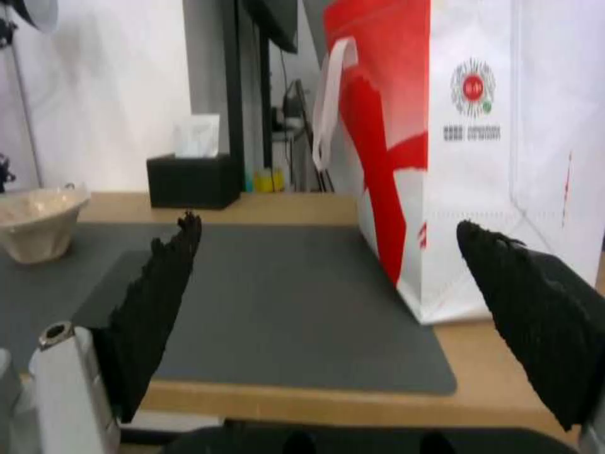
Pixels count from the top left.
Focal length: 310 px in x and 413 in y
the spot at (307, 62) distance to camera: 2.82 metres.
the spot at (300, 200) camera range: 0.82 metres.
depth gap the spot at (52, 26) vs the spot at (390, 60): 0.43 metres.
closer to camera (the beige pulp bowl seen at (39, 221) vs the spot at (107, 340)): The spot at (107, 340).
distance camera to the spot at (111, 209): 0.77 metres.
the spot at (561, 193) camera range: 0.32 metres.
